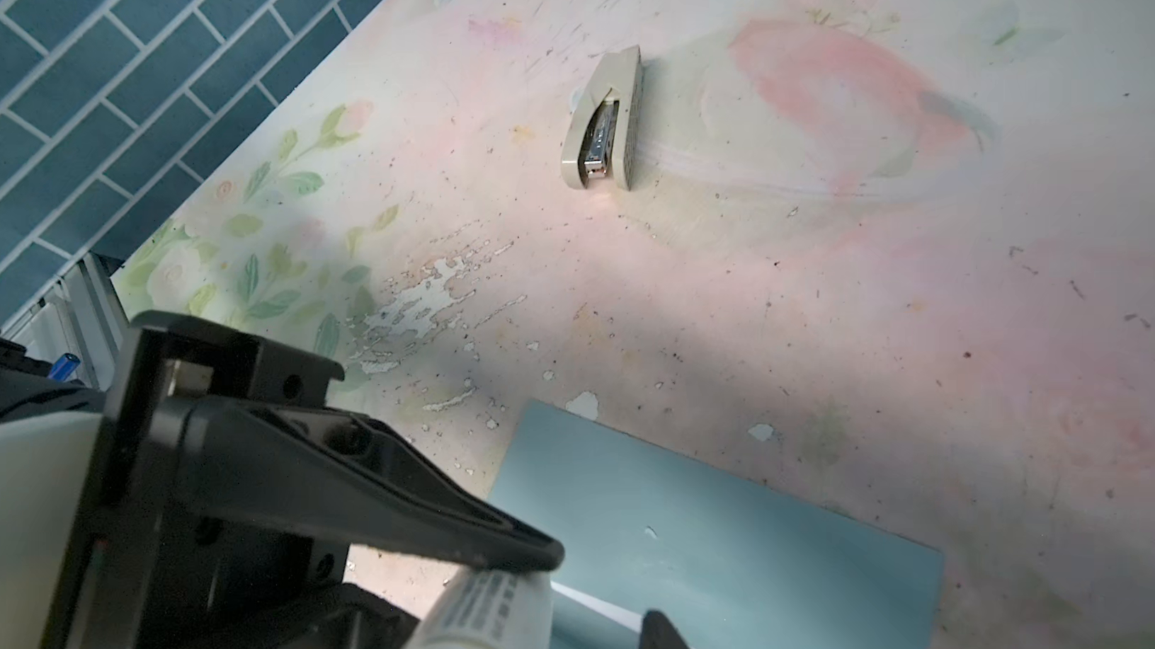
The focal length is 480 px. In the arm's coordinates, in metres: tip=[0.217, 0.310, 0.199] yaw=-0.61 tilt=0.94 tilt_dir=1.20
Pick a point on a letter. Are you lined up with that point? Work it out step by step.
Letter: at (605, 609)
Where the gripper would land if lowered vertically: (621, 615)
Error right in the image ≈ -0.008 m
Error up in the image ≈ 0.003 m
Image right, in the arm's axes = (cos(yaw), sin(yaw)) = (cos(-0.61), sin(-0.61)) = (0.820, -0.573)
Image up, in the arm's axes = (-sin(yaw), cos(yaw)) = (0.573, 0.820)
Move = error right × image right + error up × image up = -0.008 × (0.820, -0.573) + 0.003 × (0.573, 0.820) = (-0.005, 0.007) m
Goal = tip + move = (0.217, 0.310) + (-0.005, 0.007) = (0.212, 0.317) m
Distance to move = √((-0.005)² + 0.007²) = 0.009 m
Lined up (within 0.02 m)? 0.009 < 0.02, so yes
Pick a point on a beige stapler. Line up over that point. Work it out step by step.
Beige stapler: at (605, 124)
Where the gripper would land if lowered vertically: (621, 615)
Error right in the image ≈ 0.023 m, after correcting for the viewing angle (in raw pixels, the point is left of the landing spot)
Error up in the image ≈ 0.298 m
Image right, in the arm's axes = (cos(yaw), sin(yaw)) = (cos(-0.61), sin(-0.61)) = (0.820, -0.573)
Image up, in the arm's axes = (-sin(yaw), cos(yaw)) = (0.573, 0.820)
Move = error right × image right + error up × image up = 0.023 × (0.820, -0.573) + 0.298 × (0.573, 0.820) = (0.190, 0.231) m
Goal = tip + move = (0.217, 0.310) + (0.190, 0.231) = (0.407, 0.541) m
Distance to move = √(0.190² + 0.231²) = 0.299 m
Lined up before the move (within 0.02 m)? 0.299 ≥ 0.02, so no
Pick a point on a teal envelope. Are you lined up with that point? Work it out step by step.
Teal envelope: at (743, 566)
Where the gripper would land if lowered vertically: (621, 615)
Error right in the image ≈ 0.065 m
Error up in the image ≈ 0.021 m
Image right, in the arm's axes = (cos(yaw), sin(yaw)) = (cos(-0.61), sin(-0.61)) = (0.820, -0.573)
Image up, in the arm's axes = (-sin(yaw), cos(yaw)) = (0.573, 0.820)
Move = error right × image right + error up × image up = 0.065 × (0.820, -0.573) + 0.021 × (0.573, 0.820) = (0.065, -0.020) m
Goal = tip + move = (0.217, 0.310) + (0.065, -0.020) = (0.282, 0.290) m
Distance to move = √(0.065² + (-0.020)²) = 0.068 m
Lined up (within 0.02 m)? 0.068 ≥ 0.02, so no
